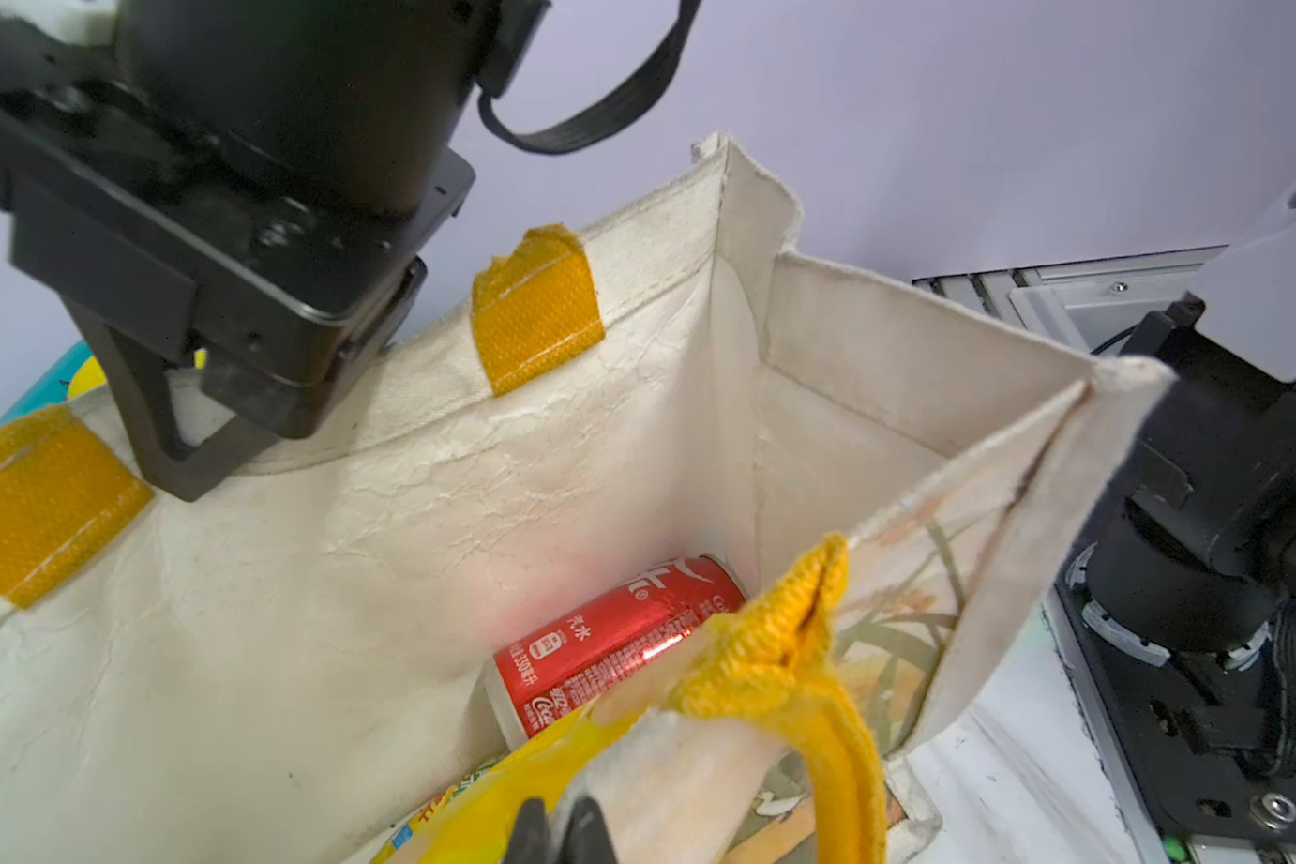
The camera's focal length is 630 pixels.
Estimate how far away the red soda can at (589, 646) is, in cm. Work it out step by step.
True span ≈ 10.8 cm
Endpoints: (492, 708), (721, 564)
Apparent span = sqrt((721 - 492)^2 + (708 - 564)^2) = 271 px
Distance from the camera = focal length * true span / apparent span = 630 * 10.8 / 271 = 25.1 cm
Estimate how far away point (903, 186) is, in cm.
49.7
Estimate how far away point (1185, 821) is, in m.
0.25
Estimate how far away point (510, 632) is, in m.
0.26
